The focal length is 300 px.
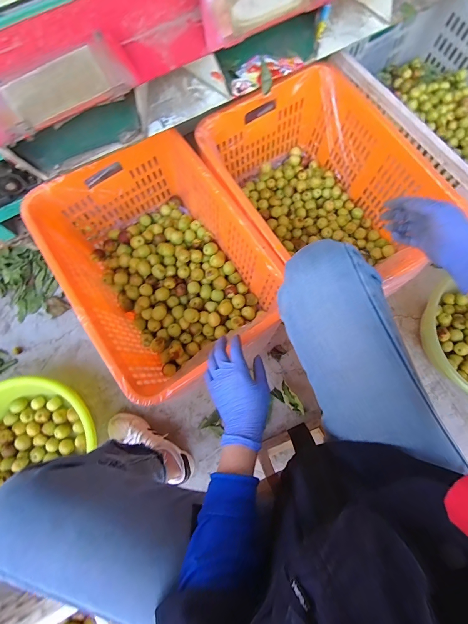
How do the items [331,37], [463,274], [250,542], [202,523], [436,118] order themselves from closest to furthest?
[250,542], [202,523], [463,274], [331,37], [436,118]

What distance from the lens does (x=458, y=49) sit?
0.792 m

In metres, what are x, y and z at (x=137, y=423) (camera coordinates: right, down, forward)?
(-0.236, 0.274, 0.738)

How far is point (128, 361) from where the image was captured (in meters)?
0.596

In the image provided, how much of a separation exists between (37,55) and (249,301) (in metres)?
0.605

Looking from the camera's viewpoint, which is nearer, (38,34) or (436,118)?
(38,34)

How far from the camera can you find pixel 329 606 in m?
0.195

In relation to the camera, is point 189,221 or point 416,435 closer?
point 416,435

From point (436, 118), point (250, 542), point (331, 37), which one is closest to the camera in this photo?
point (250, 542)

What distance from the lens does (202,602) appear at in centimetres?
27.5

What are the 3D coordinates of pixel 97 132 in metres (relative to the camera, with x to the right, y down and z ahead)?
(-0.264, -0.346, 0.580)

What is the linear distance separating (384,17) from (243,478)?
36.74 inches

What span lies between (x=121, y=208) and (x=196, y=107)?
1.061 ft

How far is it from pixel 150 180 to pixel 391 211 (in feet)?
1.940

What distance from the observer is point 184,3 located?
1.677 ft

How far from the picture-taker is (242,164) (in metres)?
0.835

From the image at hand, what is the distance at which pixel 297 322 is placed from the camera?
40.8 cm

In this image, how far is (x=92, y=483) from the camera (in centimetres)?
34.6

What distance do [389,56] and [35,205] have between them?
3.296 ft

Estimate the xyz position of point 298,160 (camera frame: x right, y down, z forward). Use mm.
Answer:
(190, -444, 879)

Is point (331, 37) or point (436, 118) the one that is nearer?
point (331, 37)

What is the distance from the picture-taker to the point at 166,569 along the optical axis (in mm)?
336

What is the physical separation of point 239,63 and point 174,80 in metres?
0.135
